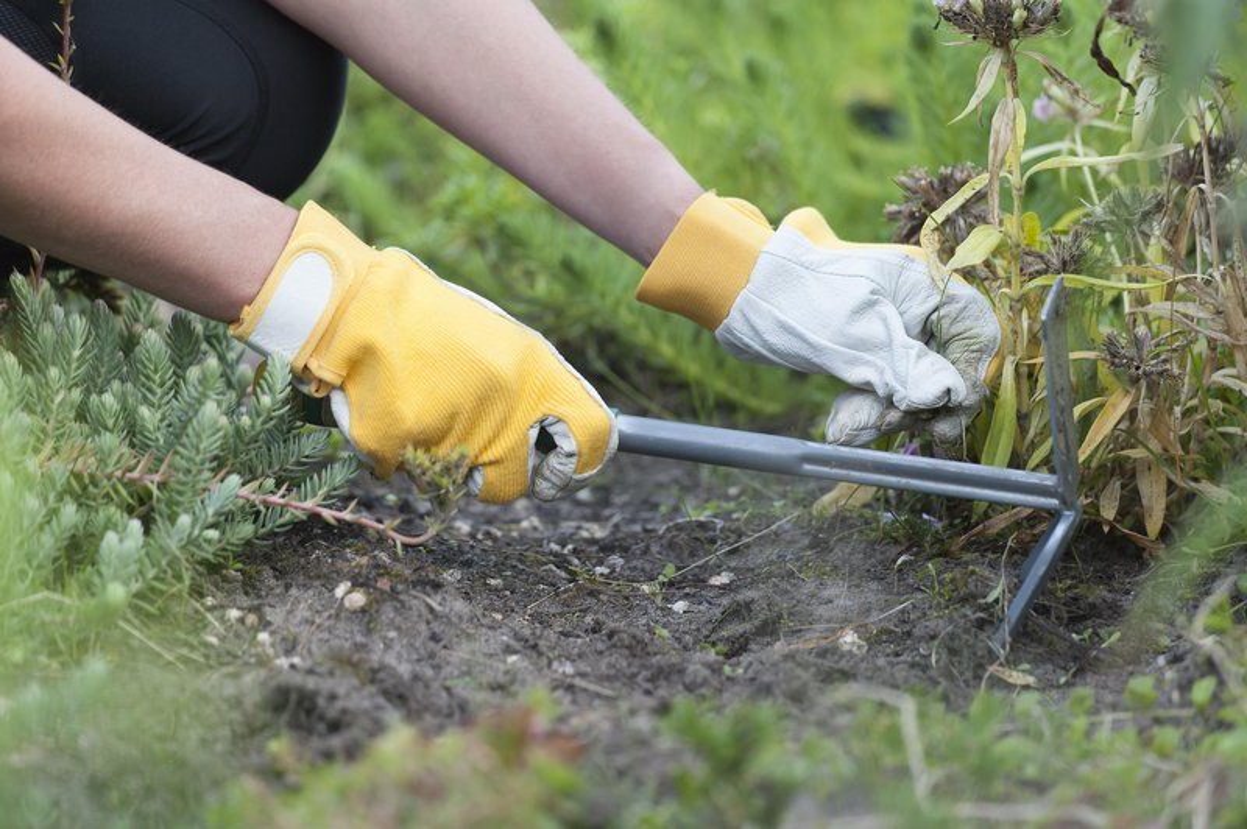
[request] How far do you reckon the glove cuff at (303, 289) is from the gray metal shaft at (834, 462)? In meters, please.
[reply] About 0.286 meters.
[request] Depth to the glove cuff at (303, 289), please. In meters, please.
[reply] About 1.016 meters.
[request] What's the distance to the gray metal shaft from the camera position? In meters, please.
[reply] About 1.014 meters.
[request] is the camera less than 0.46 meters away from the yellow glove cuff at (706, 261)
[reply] Nope.
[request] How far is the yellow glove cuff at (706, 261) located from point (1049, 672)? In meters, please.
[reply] About 0.292 meters.
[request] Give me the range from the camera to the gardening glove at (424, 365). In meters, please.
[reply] About 1.018 meters.
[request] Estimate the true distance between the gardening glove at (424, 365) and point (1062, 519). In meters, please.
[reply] About 0.331 meters.
